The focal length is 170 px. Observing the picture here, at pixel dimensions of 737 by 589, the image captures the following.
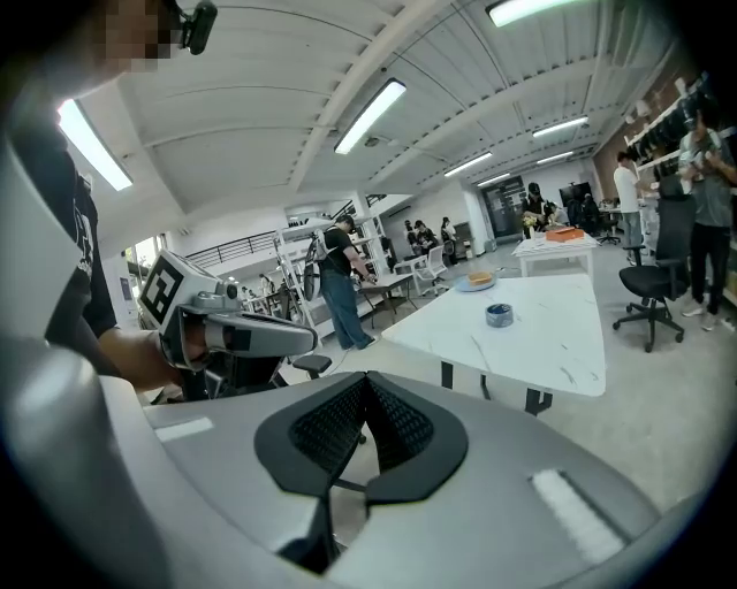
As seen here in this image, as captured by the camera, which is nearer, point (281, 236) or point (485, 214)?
point (281, 236)

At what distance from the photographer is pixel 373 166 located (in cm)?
319.2

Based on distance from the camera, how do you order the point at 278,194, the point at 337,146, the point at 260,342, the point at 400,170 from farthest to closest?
the point at 400,170
the point at 278,194
the point at 337,146
the point at 260,342

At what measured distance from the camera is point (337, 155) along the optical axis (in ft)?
8.180

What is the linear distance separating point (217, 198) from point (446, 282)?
4.803 meters

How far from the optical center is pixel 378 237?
343.0 centimetres

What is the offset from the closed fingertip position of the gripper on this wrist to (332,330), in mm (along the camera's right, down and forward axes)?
(-596, 671, 2720)

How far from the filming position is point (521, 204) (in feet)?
13.948

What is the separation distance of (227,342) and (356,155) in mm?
3478

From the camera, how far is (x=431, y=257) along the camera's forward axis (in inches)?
116.32

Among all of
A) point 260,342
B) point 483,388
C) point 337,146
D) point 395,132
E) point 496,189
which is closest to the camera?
point 260,342

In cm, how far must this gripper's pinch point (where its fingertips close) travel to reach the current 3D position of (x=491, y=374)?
38.8

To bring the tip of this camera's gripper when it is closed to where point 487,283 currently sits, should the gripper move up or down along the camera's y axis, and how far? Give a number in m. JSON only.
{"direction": "up", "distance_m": 0.073}

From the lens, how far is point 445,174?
142.92 inches

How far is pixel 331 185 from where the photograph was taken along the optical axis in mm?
3328

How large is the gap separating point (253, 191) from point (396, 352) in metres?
3.511

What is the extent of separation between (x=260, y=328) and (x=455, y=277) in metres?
4.318

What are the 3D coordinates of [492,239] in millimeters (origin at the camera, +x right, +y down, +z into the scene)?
(4432, -1709, 5330)

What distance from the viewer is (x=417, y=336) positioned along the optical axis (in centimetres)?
59.4

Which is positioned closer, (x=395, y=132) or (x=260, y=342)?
(x=260, y=342)

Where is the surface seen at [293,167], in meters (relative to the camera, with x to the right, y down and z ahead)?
(-1.236, -1.981, 2.394)

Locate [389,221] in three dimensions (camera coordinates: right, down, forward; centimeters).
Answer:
(73.6, -226.5, 569.6)

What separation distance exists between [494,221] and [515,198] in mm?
1077

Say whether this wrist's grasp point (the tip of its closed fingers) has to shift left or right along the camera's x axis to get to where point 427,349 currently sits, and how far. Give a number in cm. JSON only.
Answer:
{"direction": "right", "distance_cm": 19.1}

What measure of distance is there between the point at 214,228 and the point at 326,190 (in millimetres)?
6135

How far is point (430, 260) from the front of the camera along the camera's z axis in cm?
295.9

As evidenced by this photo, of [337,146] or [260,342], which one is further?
[337,146]
